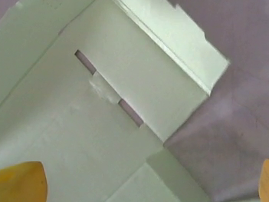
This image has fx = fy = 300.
| jaw tips to the paper box at (59,132) forward along the tool axis (millimetres) | 92 |
| L/R of the paper box at (59,132) w.r.t. gripper | left |
